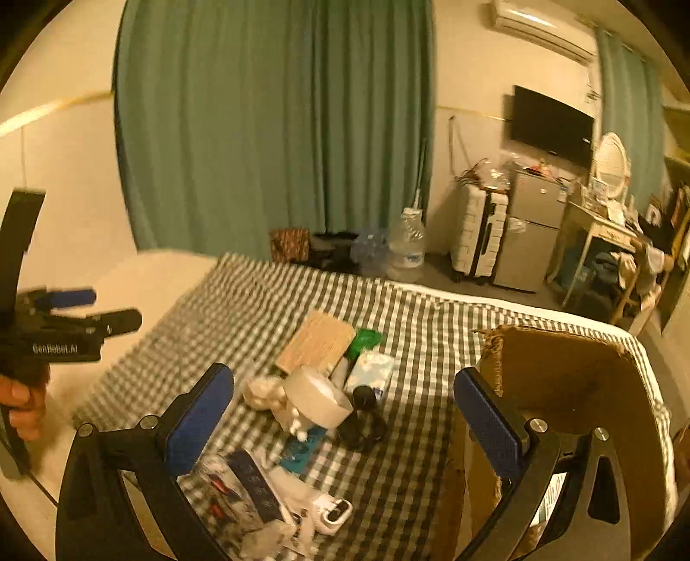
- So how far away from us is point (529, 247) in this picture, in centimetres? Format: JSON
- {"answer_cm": 137.1}
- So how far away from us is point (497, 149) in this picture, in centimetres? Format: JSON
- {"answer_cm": 144.0}
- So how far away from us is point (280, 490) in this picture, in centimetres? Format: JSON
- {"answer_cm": 21.5}
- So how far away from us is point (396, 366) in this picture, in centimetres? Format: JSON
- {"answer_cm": 37.8}
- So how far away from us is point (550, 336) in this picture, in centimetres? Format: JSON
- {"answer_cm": 21.3}
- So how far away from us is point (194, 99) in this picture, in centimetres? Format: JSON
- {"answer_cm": 72.6}
